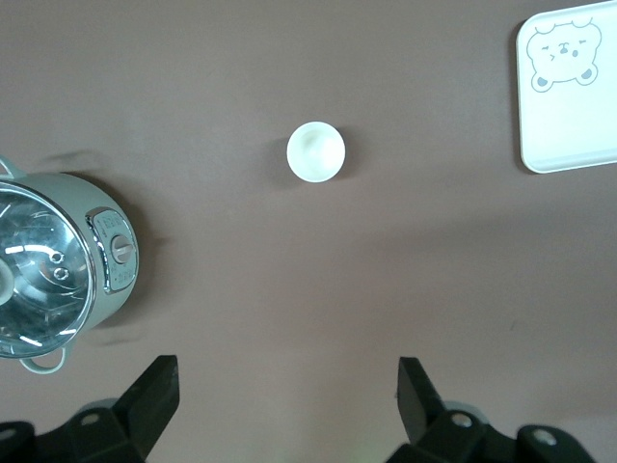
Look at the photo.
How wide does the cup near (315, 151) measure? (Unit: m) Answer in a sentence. Width-wise, the cup near (315, 151) comes in at 0.079 m.
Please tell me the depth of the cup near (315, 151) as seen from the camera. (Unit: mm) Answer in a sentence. The cup near (315, 151) appears at a camera distance of 524 mm.
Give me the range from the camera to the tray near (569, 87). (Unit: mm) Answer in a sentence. Seen from the camera, the tray near (569, 87) lies at a depth of 536 mm.
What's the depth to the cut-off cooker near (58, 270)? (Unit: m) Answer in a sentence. From the viewpoint of this photo, the cut-off cooker near (58, 270) is 0.550 m away.
